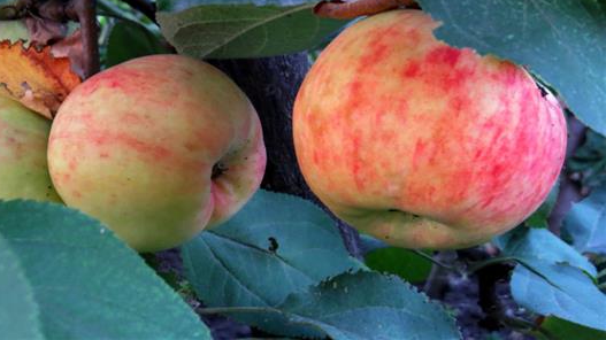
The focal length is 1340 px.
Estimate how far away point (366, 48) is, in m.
0.385
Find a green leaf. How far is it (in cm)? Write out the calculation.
Position in the image: (244, 29)
Edge pixels: (163, 31), (343, 24)
Size in pixels = √((343 − 163)² + (31 − 24)²) = 180 px
Real size ≈ 5.9 cm
Distance from the camera = focal length × real size ÷ size in pixels = 1340 × 5.9 ÷ 180 = 43.9 cm
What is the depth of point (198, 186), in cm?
40.4
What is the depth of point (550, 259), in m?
0.563
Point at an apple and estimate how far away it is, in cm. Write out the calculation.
Position in the image: (424, 134)
Edge pixels: (300, 91), (553, 180)
Size in pixels = √((553 − 300)² + (180 − 91)²) = 268 px
Real size ≈ 7.6 cm
Distance from the camera = focal length × real size ÷ size in pixels = 1340 × 7.6 ÷ 268 = 38.0 cm
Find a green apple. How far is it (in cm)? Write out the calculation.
Position in the image: (156, 149)
Edge pixels: (48, 152), (262, 147)
Size in pixels = √((262 − 48)² + (152 − 147)²) = 214 px
Real size ≈ 6.4 cm
Distance from the camera = focal length × real size ÷ size in pixels = 1340 × 6.4 ÷ 214 = 40.1 cm
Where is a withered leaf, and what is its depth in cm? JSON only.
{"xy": [23, 75], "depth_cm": 43.6}
